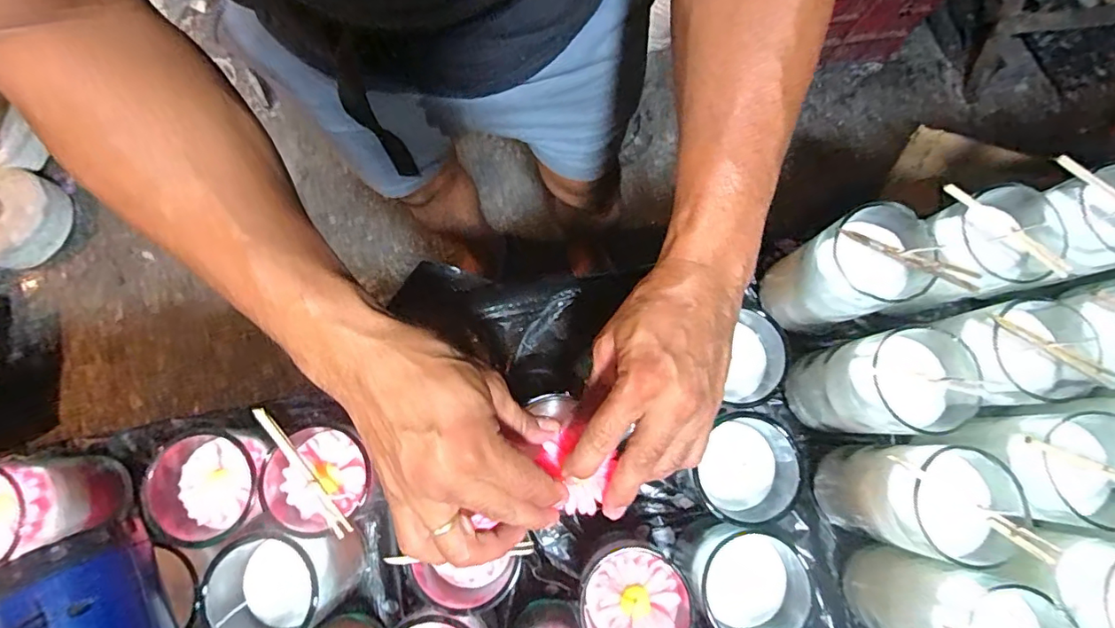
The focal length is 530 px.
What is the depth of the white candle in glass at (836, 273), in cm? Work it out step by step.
Edges: (763, 305), (931, 236)
Real span ≈ 13.3 cm
Span in the image = √((931 - 763)² + (305 - 236)²) = 182 px
Depth = focal length · real span / span in the image = 530 · 13.3 / 182 = 38.7 cm
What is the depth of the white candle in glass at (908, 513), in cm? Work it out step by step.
Edges: (815, 473), (1030, 521)
Real span ≈ 15.4 cm
Span in the image = √((1030 - 815)² + (521 - 473)²) = 220 px
Depth = focal length · real span / span in the image = 530 · 15.4 / 220 = 37.1 cm
